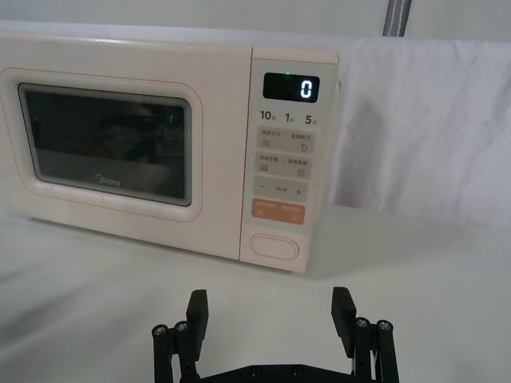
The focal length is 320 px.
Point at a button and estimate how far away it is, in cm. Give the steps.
Pixel: (272, 246)
Endpoints: (249, 242), (298, 251)
Apparent size = sqrt((298 - 249)**2 + (251 - 242)**2) = 50 px
Real size ~ 5.7 cm
Depth = focal length * real size / apparent size = 320 * 5.7 / 50 = 36.5 cm
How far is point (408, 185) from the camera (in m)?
0.630
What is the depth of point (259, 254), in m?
0.370
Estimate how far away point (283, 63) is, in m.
0.287
